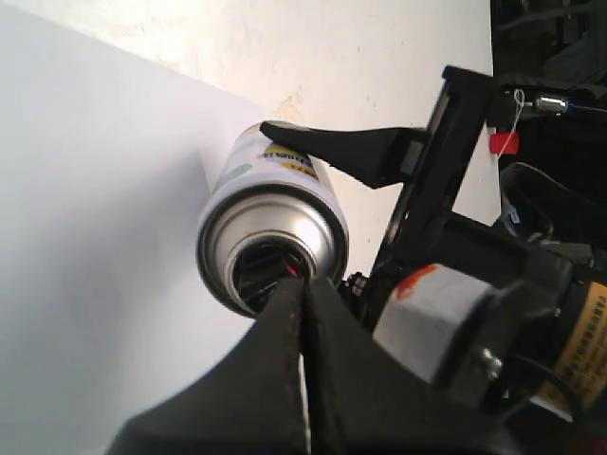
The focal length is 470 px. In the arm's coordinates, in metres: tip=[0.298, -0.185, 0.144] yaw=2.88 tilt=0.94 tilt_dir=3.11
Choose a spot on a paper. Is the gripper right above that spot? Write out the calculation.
Paper: pixel (115, 139)
Spot straight below the gripper: (18, 236)
Offset right in the picture ≈ 0.052 m
Offset up in the picture ≈ 0.043 m
Picture right, in the arm's axes = (cos(yaw), sin(yaw)) = (cos(2.88), sin(2.88)) = (-0.966, 0.259)
Picture up, in the arm's axes = (-sin(yaw), cos(yaw)) = (-0.259, -0.966)
Move = offset right * picture right + offset up * picture up = 0.052 * (-0.966, 0.259) + 0.043 * (-0.259, -0.966) = (-0.061, -0.028) m
Target = tip + move = (0.298, -0.185) + (-0.061, -0.028) = (0.237, -0.213) m
Distance to move = sqrt((-0.061)^2 + (-0.028)^2) = 0.067 m
Lined up (within 0.02 m)? 0.067 >= 0.02, so no
